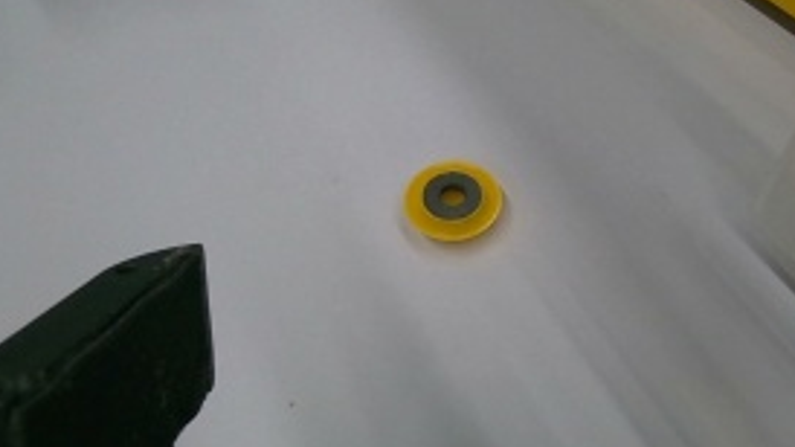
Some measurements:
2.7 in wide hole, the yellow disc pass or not Yes
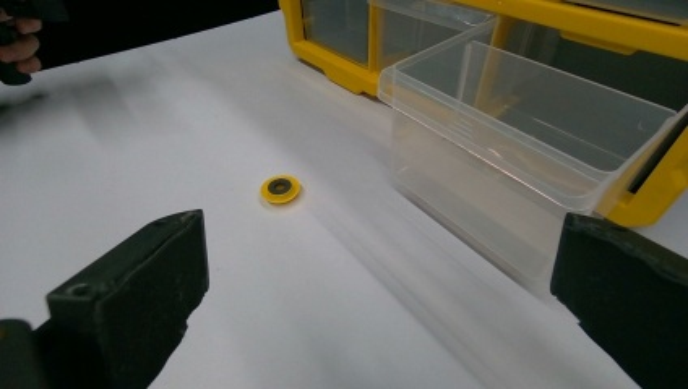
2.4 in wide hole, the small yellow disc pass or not Yes
